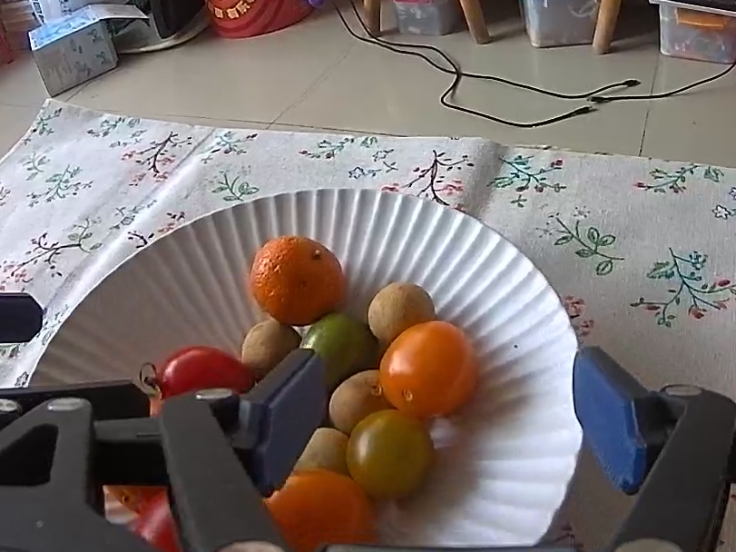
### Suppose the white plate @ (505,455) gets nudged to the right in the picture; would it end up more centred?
no

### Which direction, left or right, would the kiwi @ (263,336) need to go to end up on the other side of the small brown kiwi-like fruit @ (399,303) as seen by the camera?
right

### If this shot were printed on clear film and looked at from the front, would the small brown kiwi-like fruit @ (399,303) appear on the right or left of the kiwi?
right

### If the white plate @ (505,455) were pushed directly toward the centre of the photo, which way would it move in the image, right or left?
left

